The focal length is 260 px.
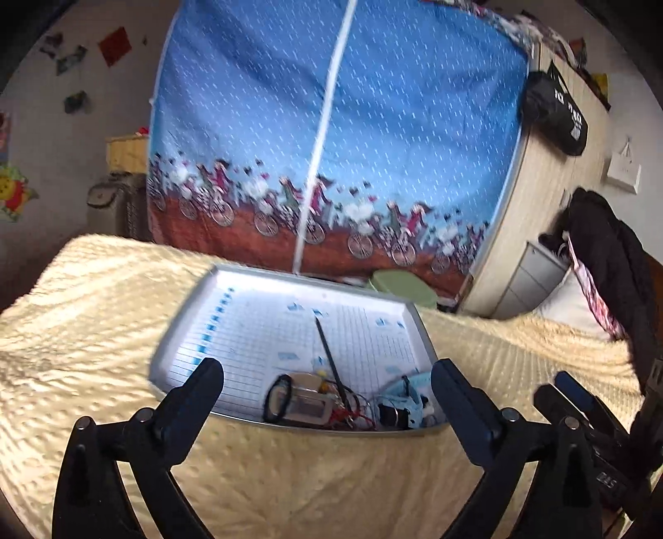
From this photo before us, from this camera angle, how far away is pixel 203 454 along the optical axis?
18.3 cm

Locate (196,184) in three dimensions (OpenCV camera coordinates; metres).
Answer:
(-0.527, -0.420, 0.864)

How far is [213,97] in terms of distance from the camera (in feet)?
2.244

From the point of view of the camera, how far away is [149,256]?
406mm

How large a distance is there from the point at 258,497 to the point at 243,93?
1060 millimetres

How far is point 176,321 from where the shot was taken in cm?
28.4

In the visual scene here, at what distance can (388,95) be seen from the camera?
26.01 inches

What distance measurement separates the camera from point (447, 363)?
0.322ft

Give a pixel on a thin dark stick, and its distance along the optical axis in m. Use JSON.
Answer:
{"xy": [328, 354], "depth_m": 0.338}

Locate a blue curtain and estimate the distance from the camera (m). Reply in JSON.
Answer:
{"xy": [335, 125], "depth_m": 0.738}

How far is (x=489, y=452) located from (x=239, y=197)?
0.997 metres

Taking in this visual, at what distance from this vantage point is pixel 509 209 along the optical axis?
2.959ft

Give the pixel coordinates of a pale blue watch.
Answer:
(399, 392)

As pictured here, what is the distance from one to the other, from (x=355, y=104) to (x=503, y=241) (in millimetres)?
886

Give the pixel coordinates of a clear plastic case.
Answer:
(309, 404)

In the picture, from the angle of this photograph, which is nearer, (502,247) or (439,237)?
(439,237)

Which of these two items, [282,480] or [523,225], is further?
[523,225]

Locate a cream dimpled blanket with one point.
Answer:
(83, 331)

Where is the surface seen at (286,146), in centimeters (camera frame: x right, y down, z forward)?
(-14.2, -49.2, 77.6)

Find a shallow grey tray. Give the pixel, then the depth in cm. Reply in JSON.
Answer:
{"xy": [174, 331], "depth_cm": 27.7}

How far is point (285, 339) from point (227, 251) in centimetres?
80.2

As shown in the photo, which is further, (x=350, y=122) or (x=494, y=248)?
(x=494, y=248)

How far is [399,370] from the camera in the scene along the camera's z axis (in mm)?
341
